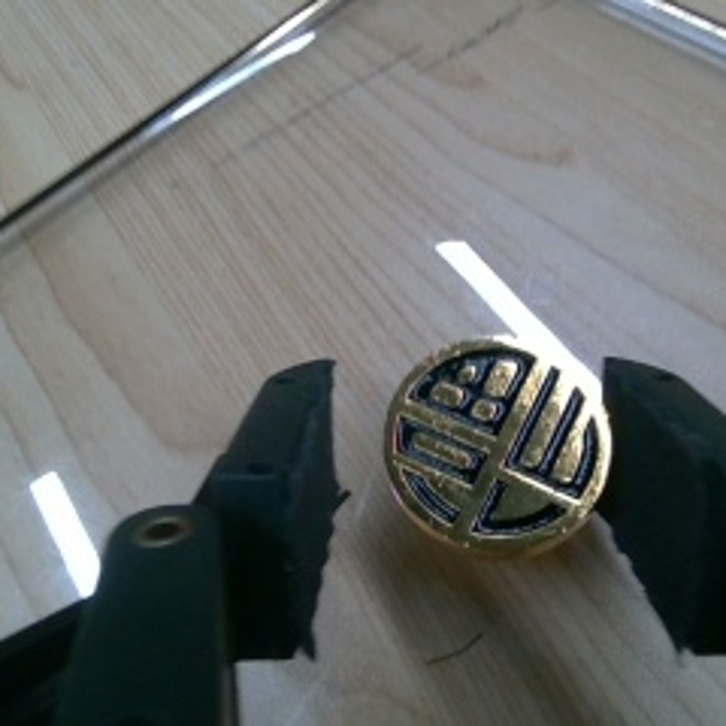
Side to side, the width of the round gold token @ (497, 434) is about 31 mm.
